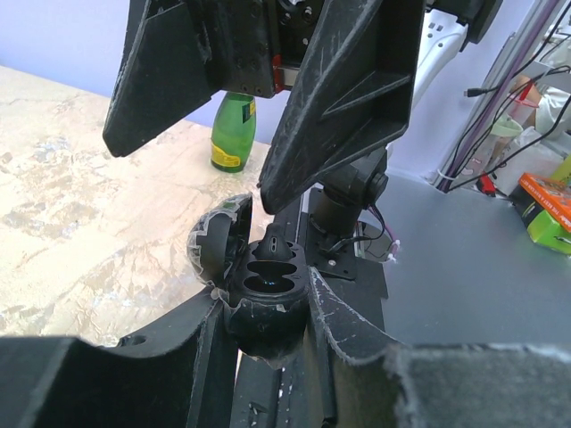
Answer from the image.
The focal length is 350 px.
Estimate how far from the lens the point at column 359, row 144 is. Answer in mm.
Answer:
The point at column 359, row 144 has a depth from the camera of 145mm.
Find the difference in distance from the camera, the point at column 494, row 107 versus the point at column 347, row 63. Answer in mm.
Answer:
Depth-wise, the point at column 494, row 107 exceeds the point at column 347, row 63 by 522mm.
Is the point at column 394, row 243 further back in the scene than the point at column 321, row 25? Yes or no?
Answer:
Yes
Tell me the distance from the viewpoint to the point at column 186, row 171. Answer in mm.
Answer:
The estimated depth of the point at column 186, row 171 from the camera is 554mm.
depth of the point at column 37, row 384
Answer in mm.
Answer:
The distance between the lens and the point at column 37, row 384 is 30mm.
